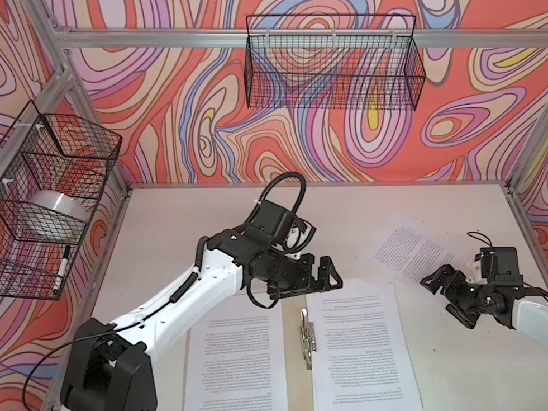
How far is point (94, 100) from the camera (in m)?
1.04
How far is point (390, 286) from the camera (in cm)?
100.9
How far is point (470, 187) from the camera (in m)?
1.26
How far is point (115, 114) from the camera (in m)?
1.07
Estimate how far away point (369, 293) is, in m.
0.99
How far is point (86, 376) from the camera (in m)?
0.45
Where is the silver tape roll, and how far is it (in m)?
(51, 215), 0.711 m
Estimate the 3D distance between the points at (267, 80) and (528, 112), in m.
0.71
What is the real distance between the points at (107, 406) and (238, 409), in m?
0.43
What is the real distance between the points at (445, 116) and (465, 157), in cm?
17.2
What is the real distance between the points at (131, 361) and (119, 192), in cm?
93.3
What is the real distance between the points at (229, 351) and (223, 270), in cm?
41.6
